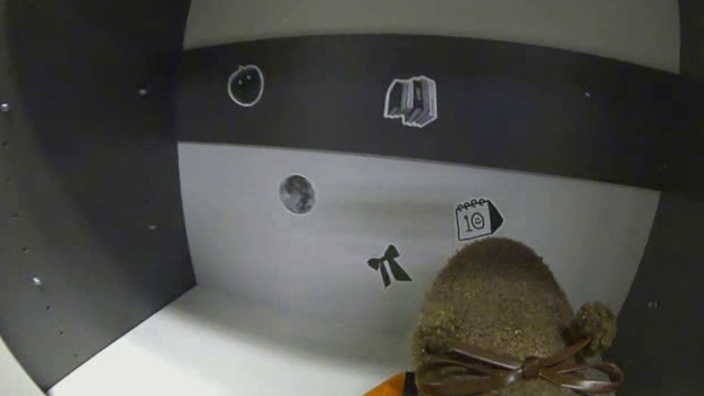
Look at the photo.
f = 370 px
**The spot at (451,48) vs the spot at (372,174), which is nearer the lens?**
the spot at (451,48)

**How much depth separates the shelf at pixel (212,376) from the spot at (177,322)?**
2.9 inches

**what is distance of the spot at (459,18) to the camera**
10.3 inches

**How far does the spot at (113,230) lie from the point of view of this shot?**
12.1 inches

**Work out how far the spot at (227,277) is from the camera's viewpoint.**
16.7 inches

**Depth estimate for the spot at (619,196), please.**
9.8 inches

